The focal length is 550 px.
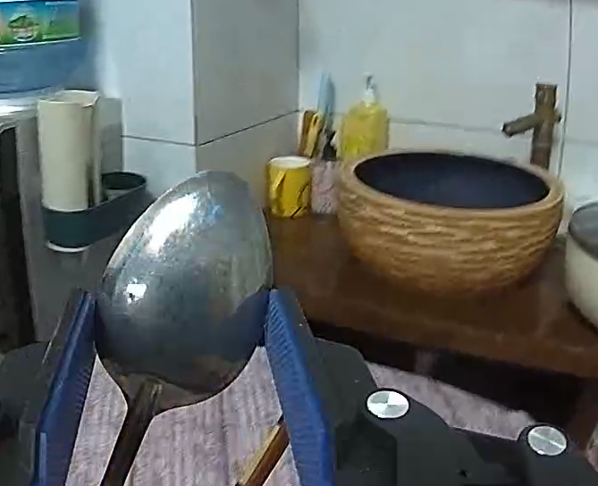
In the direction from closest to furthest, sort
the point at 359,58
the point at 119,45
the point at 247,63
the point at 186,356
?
1. the point at 186,356
2. the point at 119,45
3. the point at 247,63
4. the point at 359,58

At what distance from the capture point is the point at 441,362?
760 millimetres

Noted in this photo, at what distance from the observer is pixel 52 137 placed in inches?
27.71

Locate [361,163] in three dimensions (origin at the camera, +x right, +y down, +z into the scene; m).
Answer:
(0.110, -0.135, 0.946)

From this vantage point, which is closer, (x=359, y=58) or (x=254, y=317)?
(x=254, y=317)

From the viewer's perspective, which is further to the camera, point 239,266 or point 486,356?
point 486,356

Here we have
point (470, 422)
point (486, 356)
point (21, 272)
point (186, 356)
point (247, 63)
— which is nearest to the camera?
point (186, 356)

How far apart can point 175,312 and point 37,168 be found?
2.438 ft

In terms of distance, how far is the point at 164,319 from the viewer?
0.112 m

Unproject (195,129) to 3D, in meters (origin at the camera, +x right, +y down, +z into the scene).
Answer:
(-0.167, -0.183, 0.866)

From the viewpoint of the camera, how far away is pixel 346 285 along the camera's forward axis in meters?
0.834

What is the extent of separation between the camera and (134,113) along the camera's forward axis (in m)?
0.899

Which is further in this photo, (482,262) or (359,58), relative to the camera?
(359,58)

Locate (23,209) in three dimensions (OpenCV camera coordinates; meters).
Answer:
(-0.410, -0.043, 0.751)

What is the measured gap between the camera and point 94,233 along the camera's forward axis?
0.790m

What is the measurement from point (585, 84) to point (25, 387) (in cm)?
109.7

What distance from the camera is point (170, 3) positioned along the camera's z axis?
797 mm

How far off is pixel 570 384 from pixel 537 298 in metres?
0.142

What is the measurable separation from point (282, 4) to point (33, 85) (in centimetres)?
53.5

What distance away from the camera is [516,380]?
0.737 meters

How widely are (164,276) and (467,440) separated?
0.068 metres

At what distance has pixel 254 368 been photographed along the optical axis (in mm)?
624

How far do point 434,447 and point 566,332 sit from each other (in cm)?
72.1
